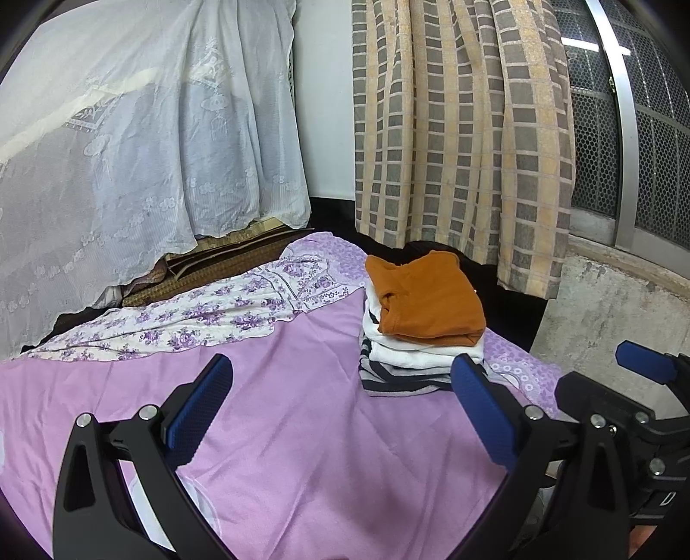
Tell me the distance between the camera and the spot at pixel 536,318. 56.2 centimetres
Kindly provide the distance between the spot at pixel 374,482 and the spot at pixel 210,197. 80.4 centimetres
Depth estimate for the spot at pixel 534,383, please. 33.8 centimetres
